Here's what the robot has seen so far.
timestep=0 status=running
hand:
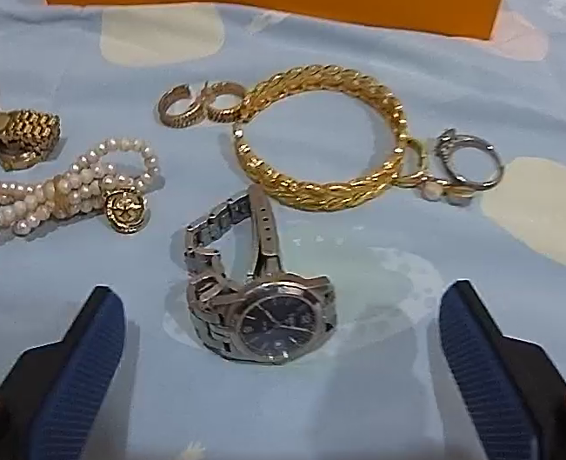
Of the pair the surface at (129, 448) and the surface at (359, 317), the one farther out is the surface at (359, 317).
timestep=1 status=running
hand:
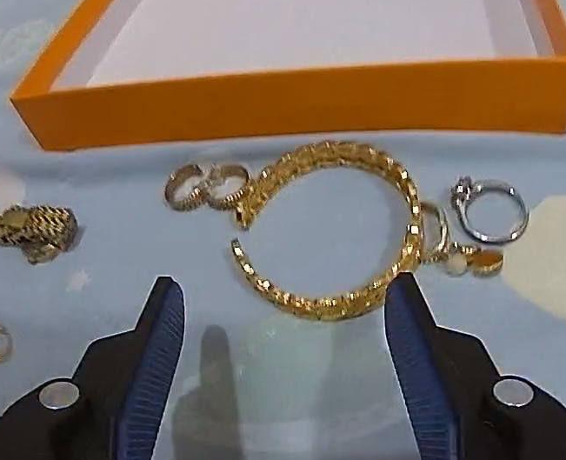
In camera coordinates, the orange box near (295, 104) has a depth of 169 millimetres.
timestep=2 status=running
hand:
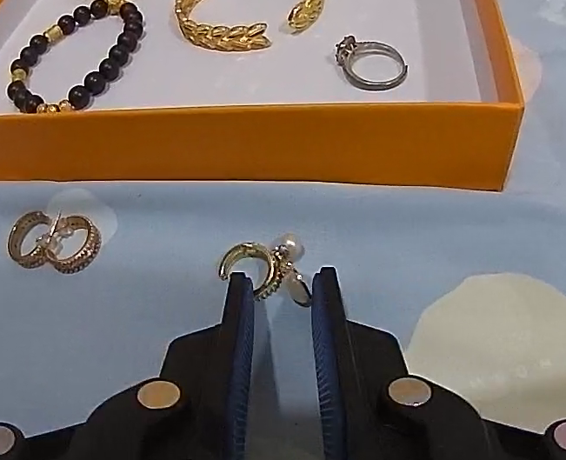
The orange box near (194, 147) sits 136 millimetres from the camera.
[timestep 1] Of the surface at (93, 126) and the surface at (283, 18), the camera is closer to the surface at (93, 126).
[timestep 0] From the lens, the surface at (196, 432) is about 121 millimetres away.
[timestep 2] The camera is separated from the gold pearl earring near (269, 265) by 134 millimetres.
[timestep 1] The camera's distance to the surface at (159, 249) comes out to 172 millimetres.
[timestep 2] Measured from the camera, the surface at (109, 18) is 212 millimetres away.
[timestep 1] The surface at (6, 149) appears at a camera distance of 226 millimetres.
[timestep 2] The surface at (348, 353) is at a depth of 91 millimetres.
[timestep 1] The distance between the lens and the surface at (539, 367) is 121 millimetres.
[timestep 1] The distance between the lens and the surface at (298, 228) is 164 millimetres.
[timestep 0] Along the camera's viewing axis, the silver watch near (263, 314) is 123 millimetres out.
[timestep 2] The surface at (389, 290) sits 126 millimetres from the camera.
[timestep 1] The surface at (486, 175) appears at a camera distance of 157 millimetres.
